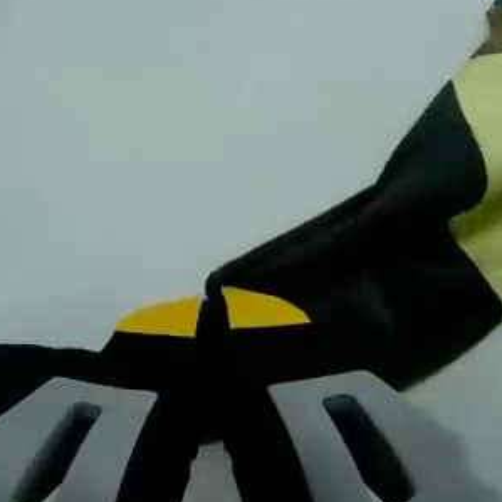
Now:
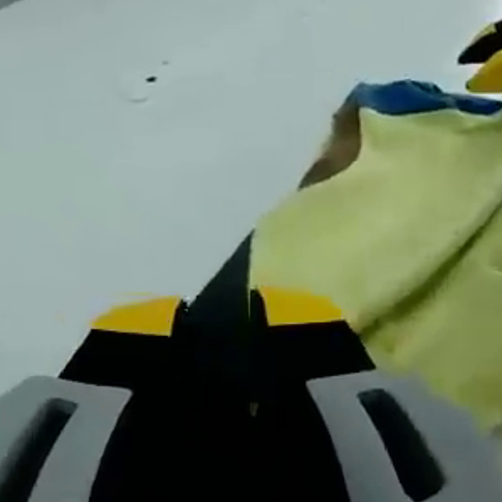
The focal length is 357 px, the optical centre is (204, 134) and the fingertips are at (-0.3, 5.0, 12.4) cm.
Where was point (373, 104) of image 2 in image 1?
out of view
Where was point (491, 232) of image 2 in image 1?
out of view
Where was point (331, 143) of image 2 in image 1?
[489, 33]
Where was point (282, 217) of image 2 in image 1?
[473, 79]
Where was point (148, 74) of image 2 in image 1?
out of view
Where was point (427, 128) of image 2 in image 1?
out of view
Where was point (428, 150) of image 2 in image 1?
out of view
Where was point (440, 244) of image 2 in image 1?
out of view
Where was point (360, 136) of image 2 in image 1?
out of view
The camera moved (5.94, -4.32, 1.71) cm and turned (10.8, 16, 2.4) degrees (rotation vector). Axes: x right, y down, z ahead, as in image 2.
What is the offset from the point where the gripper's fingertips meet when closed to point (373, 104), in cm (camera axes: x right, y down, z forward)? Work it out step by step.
In image 1: out of view, so can't triangulate
Depth ~ 25.0 cm
Right of the camera ~ 12.8 cm
Down from the camera ~ -2.2 cm
From the fingertips = (right, down, depth) - fingertips = (12.8, -2.2, 25.0) - (-0.3, 5.0, 12.4) = (13.1, -7.2, 12.6) cm
Between the fingers? no
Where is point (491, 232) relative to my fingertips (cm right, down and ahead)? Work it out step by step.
In image 1: out of view, so can't triangulate
Depth ~ 13.8 cm
Right of the camera ~ 15.1 cm
Down from the camera ~ 5.2 cm
From the fingertips = (right, down, depth) - fingertips = (15.1, 5.2, 13.8) - (-0.3, 5.0, 12.4) = (15.4, 0.2, 1.4) cm
Between the fingers? no
